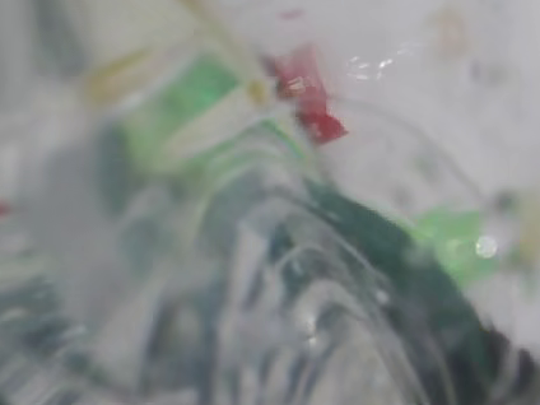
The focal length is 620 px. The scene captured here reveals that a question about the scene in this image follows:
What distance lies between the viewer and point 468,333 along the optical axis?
0.304 ft

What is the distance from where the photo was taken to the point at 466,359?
87 millimetres

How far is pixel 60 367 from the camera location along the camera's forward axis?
0.09 meters

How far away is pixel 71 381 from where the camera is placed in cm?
8.5

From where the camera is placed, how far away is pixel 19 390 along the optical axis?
0.08 metres
